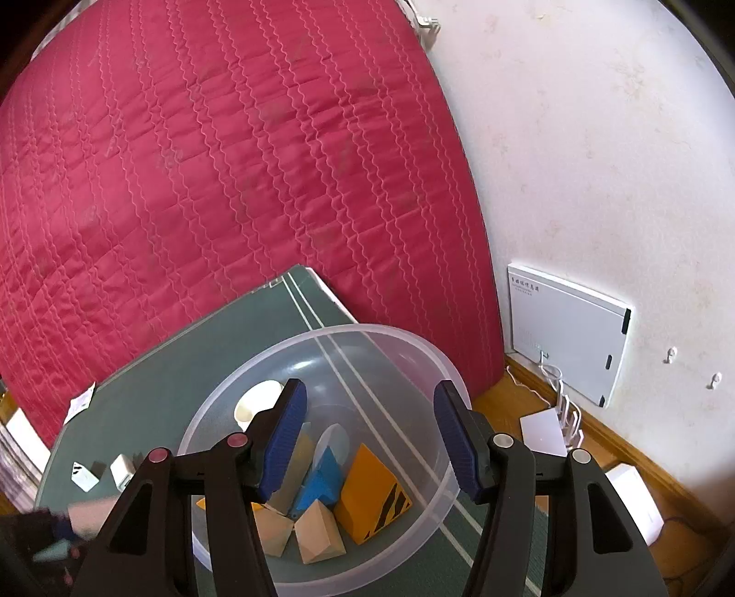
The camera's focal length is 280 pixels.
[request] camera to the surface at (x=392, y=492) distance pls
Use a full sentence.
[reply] From the viewpoint of this photo, the surface at (x=392, y=492) is 4.6 inches away.
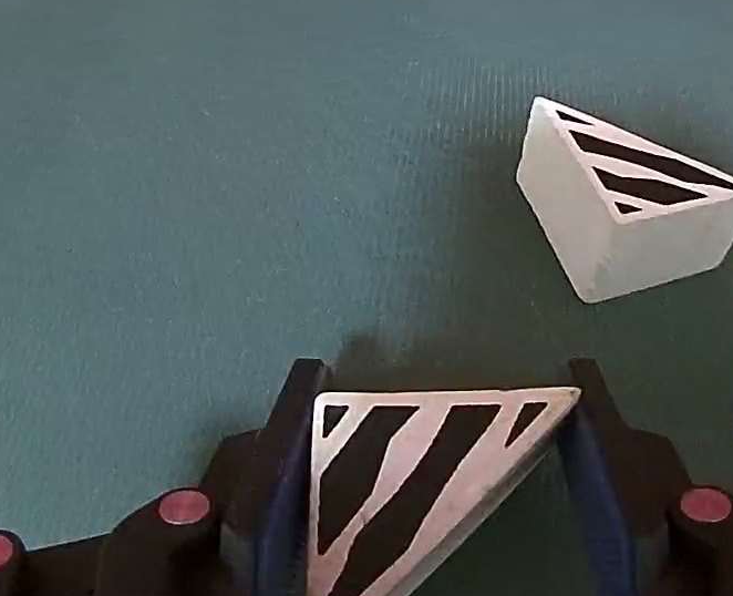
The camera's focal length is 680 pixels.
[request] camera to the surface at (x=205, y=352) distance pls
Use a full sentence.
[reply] From the viewpoint of this photo, the surface at (x=205, y=352) is 6.0 inches away.
